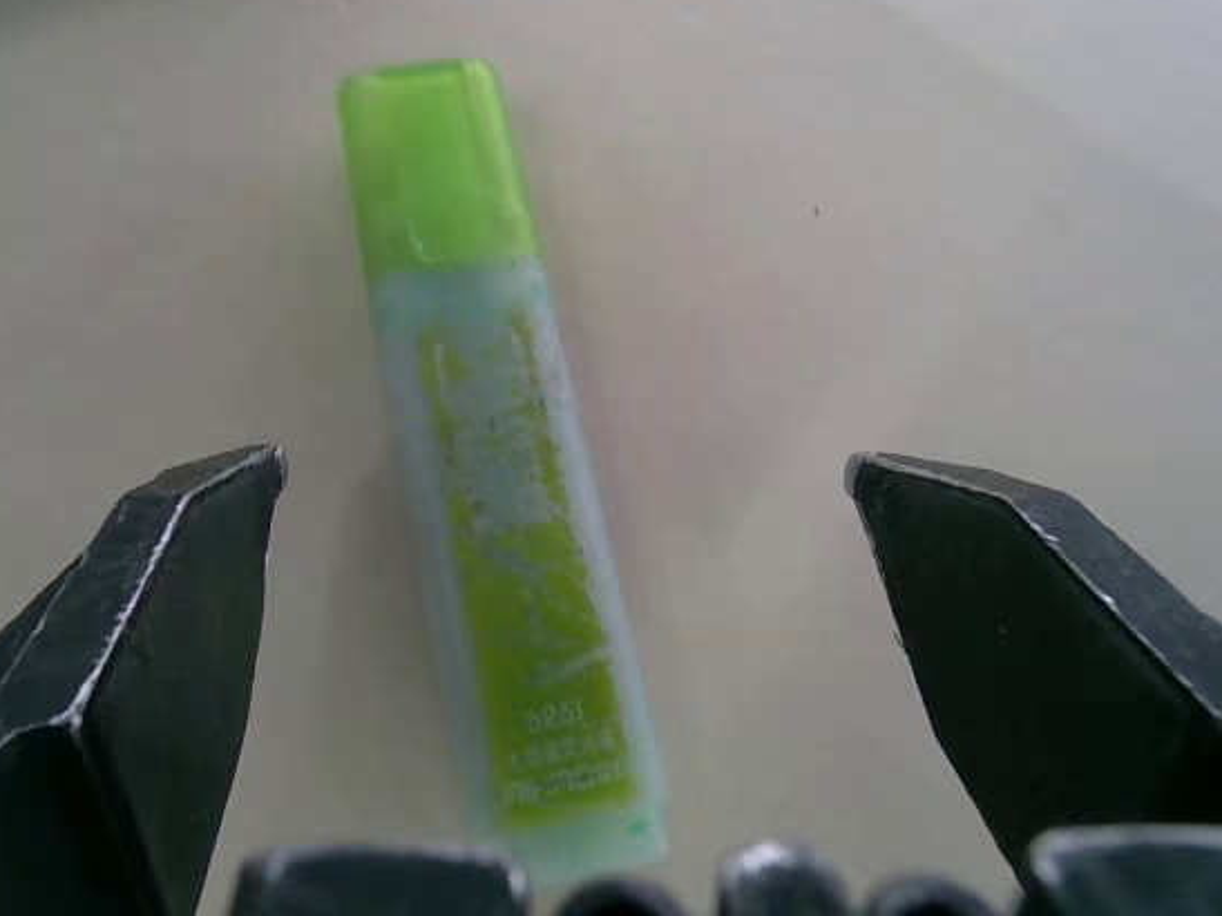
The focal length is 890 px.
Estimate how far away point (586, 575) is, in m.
0.115
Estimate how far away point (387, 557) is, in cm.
12.0
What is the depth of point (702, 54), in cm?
15.5
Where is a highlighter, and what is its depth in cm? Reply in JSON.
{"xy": [543, 693], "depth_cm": 11.0}
